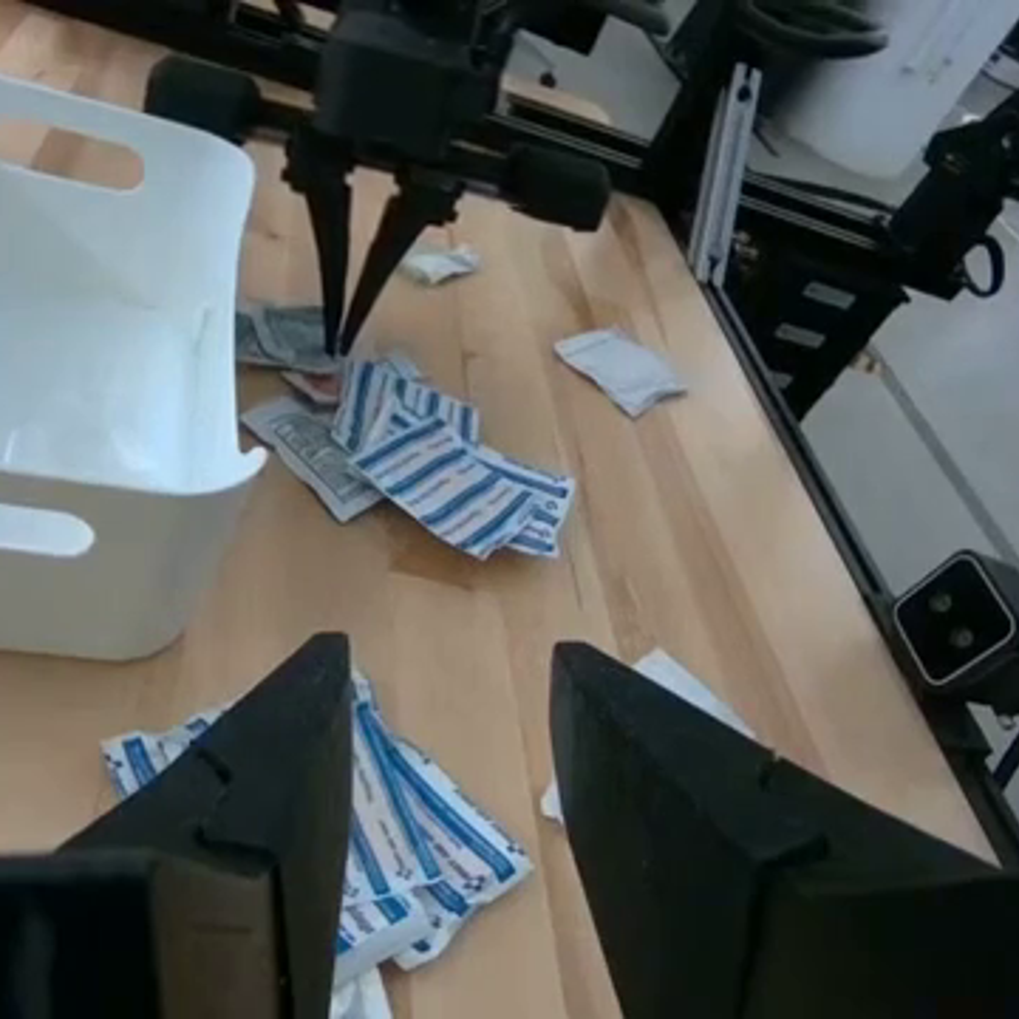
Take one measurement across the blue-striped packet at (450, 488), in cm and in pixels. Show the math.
Actual span ≈ 6.4 cm
Edges: (385, 436), (511, 537)
Span in the image = √((511 - 385)² + (537 - 436)²) = 161 px
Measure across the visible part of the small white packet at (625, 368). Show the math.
Actual span ≈ 5.5 cm
Edges: (582, 334), (661, 398)
Span in the image = √((661 - 582)² + (398 - 334)²) = 102 px
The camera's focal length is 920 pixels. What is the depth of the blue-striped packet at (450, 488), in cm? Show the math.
Distance = focal length × actual span / span in the image = 920 × 6.4 / 161 = 36.6 cm
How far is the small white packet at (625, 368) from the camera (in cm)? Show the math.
Distance = focal length × actual span / span in the image = 920 × 5.5 / 102 = 49.6 cm
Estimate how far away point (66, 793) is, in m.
0.239
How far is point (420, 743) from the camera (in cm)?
28.6
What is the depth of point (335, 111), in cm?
31.7
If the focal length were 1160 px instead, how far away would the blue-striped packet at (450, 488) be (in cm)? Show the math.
Distance = focal length × actual span / span in the image = 1160 × 6.4 / 161 = 46.1 cm
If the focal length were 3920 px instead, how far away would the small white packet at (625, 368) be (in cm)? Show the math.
Distance = focal length × actual span / span in the image = 3920 × 5.5 / 102 = 211.4 cm
